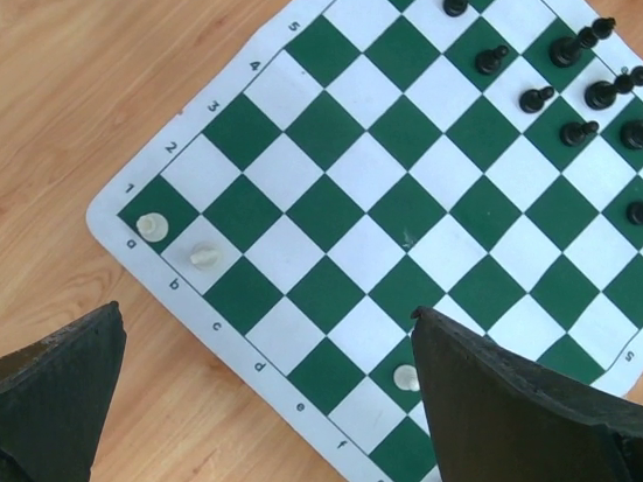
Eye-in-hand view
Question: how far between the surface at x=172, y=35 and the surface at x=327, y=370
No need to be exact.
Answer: 24cm.

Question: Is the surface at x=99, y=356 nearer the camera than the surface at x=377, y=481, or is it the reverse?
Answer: The surface at x=99, y=356.

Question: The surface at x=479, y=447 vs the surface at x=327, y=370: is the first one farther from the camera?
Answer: No.

